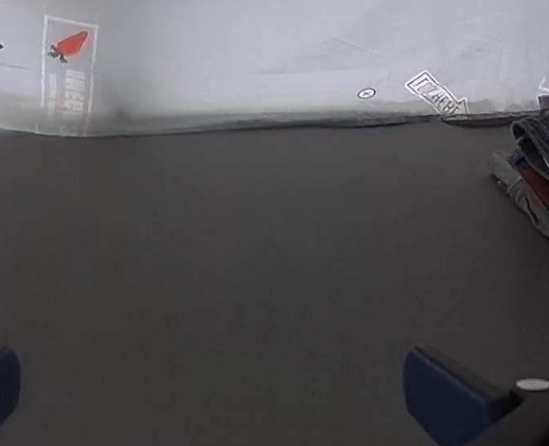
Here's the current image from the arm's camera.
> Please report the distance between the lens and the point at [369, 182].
82.3cm
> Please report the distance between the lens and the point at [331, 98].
95.9cm
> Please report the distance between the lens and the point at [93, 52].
85.1cm
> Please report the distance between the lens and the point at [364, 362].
53.0cm
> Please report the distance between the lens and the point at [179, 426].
45.7cm
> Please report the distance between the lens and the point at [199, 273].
63.4cm
